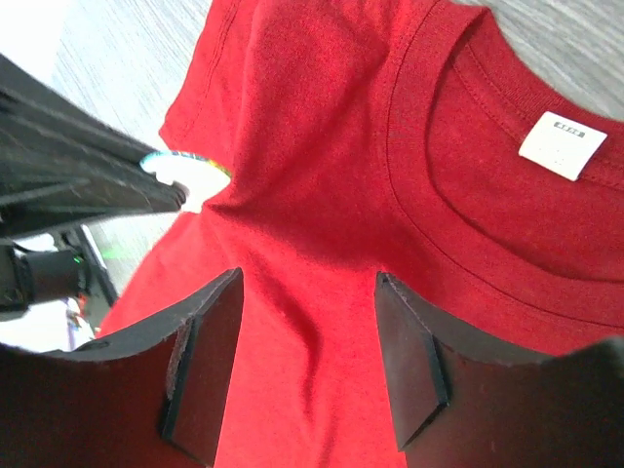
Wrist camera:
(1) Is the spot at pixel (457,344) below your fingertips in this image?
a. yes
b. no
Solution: a
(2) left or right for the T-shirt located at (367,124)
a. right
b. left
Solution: a
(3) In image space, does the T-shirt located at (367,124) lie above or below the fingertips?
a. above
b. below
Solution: a
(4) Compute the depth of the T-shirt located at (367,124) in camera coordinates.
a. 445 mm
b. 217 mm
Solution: b
